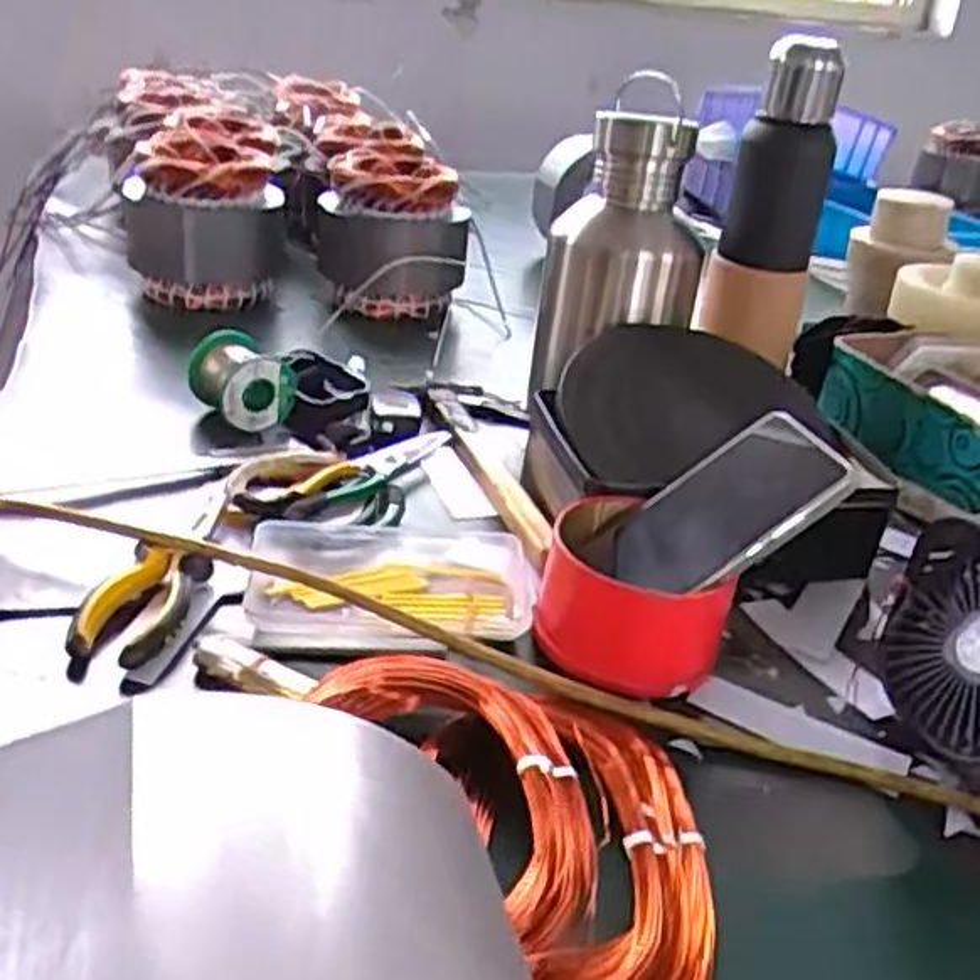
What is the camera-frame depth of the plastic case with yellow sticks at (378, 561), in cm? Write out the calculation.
Edge pixels: (249, 579), (535, 595)
Physical span parallel to the image plane ~ 16.6 cm
Apparent span = sqrt((535 - 249)**2 + (595 - 579)**2) = 286 px
Focal length ~ 1030 px
Depth = focal length * physical span / apparent span = 1030 * 16.6 / 286 = 59.8 cm
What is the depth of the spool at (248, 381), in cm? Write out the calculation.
Edge pixels: (193, 349), (288, 415)
Physical span parallel to the image plane ~ 8.7 cm
Apparent span = sqrt((288 - 193)**2 + (415 - 349)**2) = 116 px
Depth = focal length * physical span / apparent span = 1030 * 8.7 / 116 = 77.2 cm
